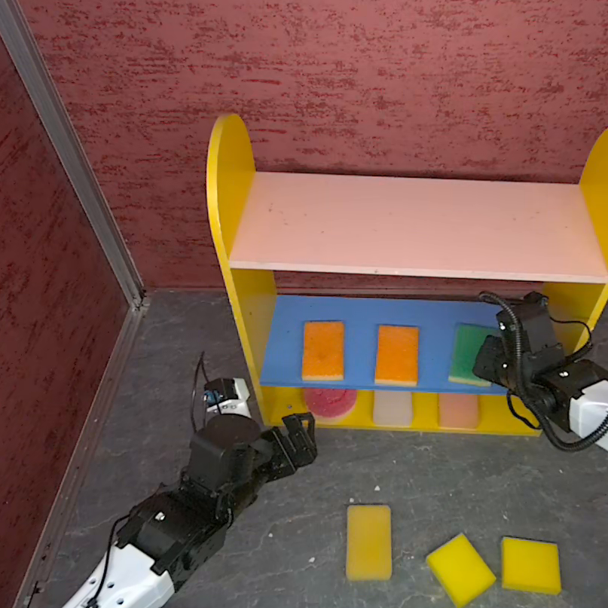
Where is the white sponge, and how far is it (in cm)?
(392, 408), 99.6 cm
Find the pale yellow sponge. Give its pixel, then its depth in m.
(368, 530), 0.879 m
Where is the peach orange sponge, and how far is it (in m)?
(455, 410), 1.001 m
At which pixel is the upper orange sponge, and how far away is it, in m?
(323, 343), 0.939 m
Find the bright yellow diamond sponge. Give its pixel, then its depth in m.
(464, 572), 0.837 m
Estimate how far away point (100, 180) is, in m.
1.057
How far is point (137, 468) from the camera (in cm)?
96.3
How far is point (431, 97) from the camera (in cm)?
91.7
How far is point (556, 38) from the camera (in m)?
0.848
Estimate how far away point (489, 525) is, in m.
0.898
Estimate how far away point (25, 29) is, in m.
0.839
